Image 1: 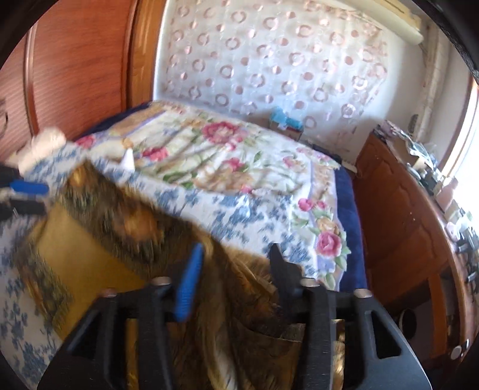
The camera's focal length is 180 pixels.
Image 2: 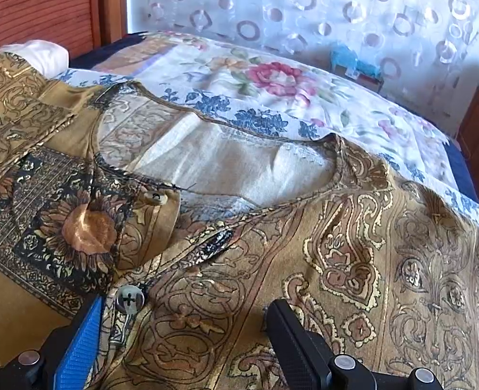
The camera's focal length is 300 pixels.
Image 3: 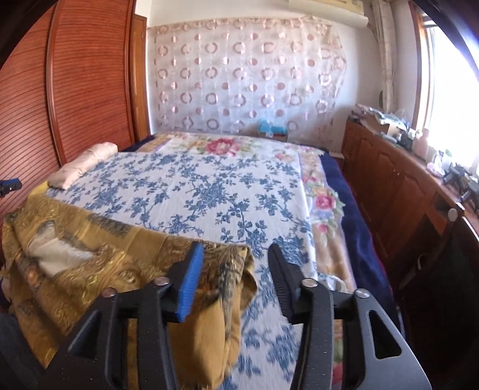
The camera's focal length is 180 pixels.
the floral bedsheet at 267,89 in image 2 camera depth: 88.9 cm
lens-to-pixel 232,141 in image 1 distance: 94.0 cm
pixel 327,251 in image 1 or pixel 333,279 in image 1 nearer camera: pixel 333,279 in image 1
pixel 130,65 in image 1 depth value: 82.7 cm
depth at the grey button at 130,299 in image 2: 10.2 cm
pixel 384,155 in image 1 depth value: 111.7 cm
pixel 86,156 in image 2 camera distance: 16.9 cm
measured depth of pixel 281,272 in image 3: 8.4 cm
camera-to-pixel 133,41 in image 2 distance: 99.5 cm
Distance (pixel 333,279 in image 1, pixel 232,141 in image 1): 79.0 cm
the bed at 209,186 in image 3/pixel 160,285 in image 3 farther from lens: the bed at 209,186 in image 3
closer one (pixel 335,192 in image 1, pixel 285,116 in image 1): pixel 335,192 in image 1
